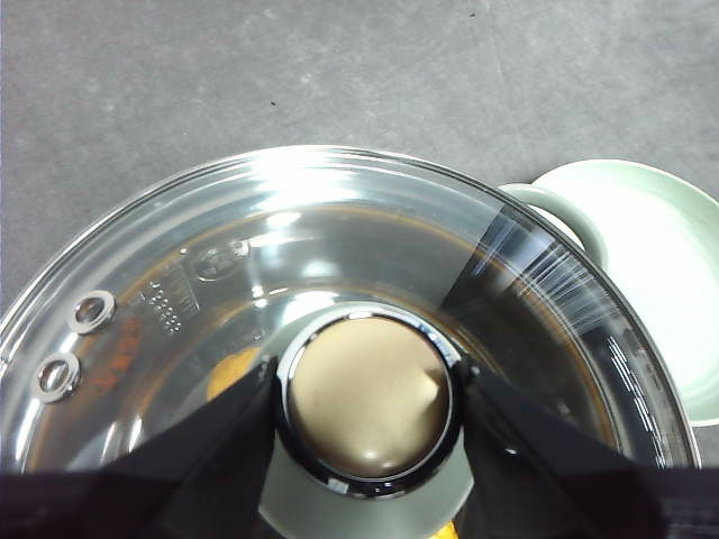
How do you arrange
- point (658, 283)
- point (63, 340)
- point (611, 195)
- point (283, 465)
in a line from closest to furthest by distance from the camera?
point (283, 465) < point (63, 340) < point (658, 283) < point (611, 195)

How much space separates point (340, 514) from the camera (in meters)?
0.120

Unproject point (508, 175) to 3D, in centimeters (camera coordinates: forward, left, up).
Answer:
(42.2, -11.6, 7.8)

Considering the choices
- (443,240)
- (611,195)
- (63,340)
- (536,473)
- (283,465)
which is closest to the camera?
(536,473)

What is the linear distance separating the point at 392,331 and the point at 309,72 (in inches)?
15.37

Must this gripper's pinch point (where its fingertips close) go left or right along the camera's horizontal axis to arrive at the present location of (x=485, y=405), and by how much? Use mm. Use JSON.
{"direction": "right", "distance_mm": 23}

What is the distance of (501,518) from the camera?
0.315ft

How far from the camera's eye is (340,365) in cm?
11.2

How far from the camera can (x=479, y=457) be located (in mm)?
106

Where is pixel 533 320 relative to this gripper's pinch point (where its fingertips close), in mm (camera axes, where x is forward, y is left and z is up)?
(86, -71, 5)

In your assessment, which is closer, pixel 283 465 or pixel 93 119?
pixel 283 465

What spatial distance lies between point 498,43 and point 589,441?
49.4 cm

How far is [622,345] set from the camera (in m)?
0.200

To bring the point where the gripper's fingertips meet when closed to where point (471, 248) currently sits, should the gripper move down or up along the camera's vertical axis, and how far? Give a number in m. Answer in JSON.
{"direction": "up", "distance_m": 0.036}

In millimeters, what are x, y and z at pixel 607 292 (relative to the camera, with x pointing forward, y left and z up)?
(207, -97, -9)

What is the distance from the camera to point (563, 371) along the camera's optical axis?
8.39 inches

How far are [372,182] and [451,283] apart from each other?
0.058 m

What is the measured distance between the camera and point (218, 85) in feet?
1.421

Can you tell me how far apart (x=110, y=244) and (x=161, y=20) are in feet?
1.169

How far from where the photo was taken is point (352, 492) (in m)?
0.103

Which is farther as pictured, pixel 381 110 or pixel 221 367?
pixel 381 110

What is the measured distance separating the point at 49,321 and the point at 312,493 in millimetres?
126

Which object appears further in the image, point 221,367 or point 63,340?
point 221,367

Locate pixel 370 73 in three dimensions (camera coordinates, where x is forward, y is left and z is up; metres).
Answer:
(0.462, -0.002, 0.178)

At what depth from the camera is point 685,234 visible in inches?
15.91

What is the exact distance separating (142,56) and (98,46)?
0.039 metres

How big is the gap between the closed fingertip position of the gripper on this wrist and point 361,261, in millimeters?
106
